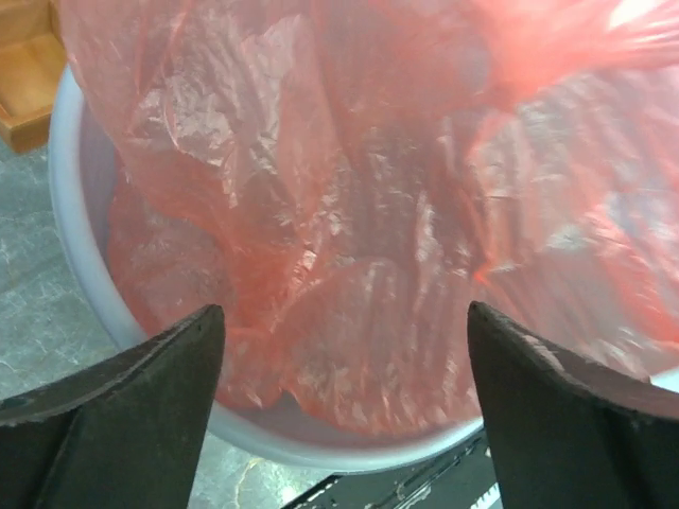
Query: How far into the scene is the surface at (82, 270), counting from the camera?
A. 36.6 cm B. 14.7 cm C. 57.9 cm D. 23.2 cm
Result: B.
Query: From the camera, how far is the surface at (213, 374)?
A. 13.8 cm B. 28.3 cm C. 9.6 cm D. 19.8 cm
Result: A.
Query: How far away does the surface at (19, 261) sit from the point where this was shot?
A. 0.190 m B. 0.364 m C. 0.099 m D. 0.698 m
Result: B.
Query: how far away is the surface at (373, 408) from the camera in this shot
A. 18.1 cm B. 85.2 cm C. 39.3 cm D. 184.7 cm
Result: A.
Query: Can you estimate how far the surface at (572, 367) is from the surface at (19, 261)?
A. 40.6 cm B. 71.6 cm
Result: A.
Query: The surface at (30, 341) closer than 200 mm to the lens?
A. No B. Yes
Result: A.
